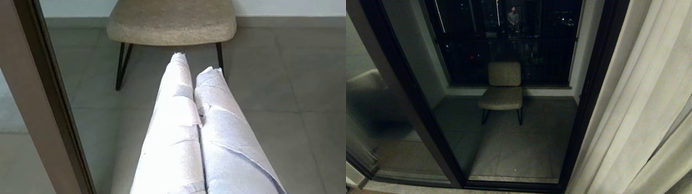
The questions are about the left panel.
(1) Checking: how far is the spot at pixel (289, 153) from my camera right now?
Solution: 1.47 m
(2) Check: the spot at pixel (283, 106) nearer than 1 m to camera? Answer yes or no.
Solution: no
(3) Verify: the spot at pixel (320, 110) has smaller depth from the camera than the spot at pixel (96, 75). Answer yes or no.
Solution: yes
